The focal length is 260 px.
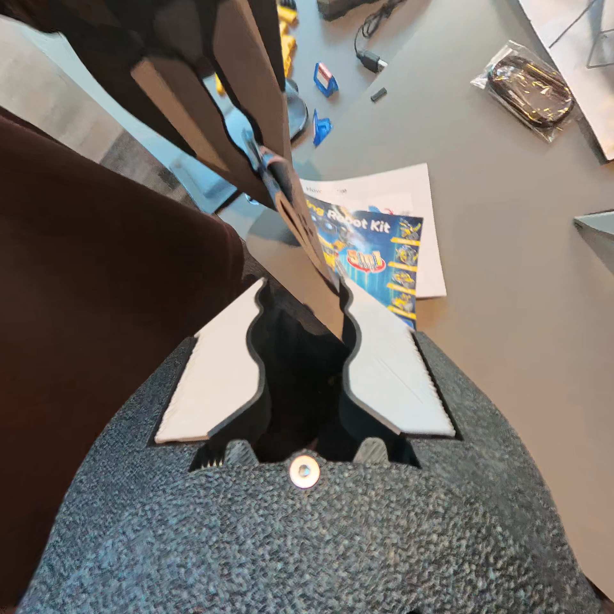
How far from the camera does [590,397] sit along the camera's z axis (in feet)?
0.67

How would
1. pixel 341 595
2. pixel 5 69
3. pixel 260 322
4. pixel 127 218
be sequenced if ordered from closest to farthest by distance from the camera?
pixel 341 595 < pixel 260 322 < pixel 127 218 < pixel 5 69

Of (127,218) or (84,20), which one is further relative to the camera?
(127,218)

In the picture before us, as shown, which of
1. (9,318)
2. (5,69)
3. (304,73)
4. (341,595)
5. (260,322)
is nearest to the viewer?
(341,595)

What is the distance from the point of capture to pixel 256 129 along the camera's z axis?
151 millimetres

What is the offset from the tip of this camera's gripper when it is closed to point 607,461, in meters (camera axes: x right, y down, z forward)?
(0.233, 0.133, 0.046)

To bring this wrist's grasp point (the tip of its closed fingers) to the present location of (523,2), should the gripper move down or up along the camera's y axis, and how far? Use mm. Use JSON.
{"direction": "up", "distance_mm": 252}

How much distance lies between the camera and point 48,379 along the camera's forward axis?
133 mm

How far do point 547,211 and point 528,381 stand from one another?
0.14m

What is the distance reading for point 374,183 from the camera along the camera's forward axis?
255mm

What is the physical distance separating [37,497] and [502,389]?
0.31 m

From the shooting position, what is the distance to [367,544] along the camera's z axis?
4.2 cm

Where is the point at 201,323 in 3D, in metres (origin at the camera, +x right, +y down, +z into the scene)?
(-0.090, 0.014, 0.219)

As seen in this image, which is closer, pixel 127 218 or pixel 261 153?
pixel 261 153

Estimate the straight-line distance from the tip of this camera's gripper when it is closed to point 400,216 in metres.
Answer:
0.15

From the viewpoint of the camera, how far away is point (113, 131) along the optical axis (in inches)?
51.60

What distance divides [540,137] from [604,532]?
323 millimetres

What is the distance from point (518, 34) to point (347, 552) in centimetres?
39.0

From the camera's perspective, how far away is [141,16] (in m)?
0.11

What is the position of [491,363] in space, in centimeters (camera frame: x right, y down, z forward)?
(15.8, 4.8, 22.1)

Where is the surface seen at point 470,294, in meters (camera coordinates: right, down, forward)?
(0.145, -0.011, 0.228)

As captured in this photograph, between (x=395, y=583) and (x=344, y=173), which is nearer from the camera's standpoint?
(x=395, y=583)

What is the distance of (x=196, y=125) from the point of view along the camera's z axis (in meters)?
0.14

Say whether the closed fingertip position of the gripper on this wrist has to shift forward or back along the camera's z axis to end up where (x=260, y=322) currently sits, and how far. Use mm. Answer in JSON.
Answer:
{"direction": "back", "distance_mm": 51}

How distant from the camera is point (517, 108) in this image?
22.5cm

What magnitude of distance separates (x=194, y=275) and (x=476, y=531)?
0.22m

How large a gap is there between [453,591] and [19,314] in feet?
0.64
